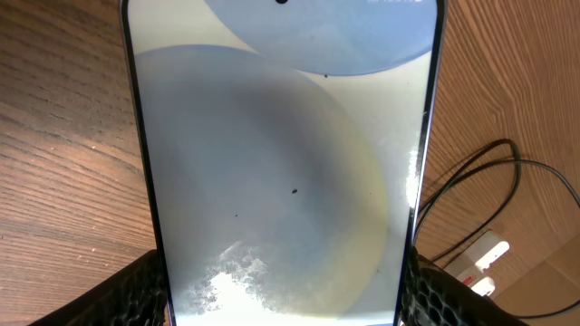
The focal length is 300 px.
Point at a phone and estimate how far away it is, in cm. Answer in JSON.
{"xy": [283, 85], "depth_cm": 7.0}
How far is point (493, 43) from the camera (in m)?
0.240
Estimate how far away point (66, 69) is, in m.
0.145
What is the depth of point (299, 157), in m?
0.075
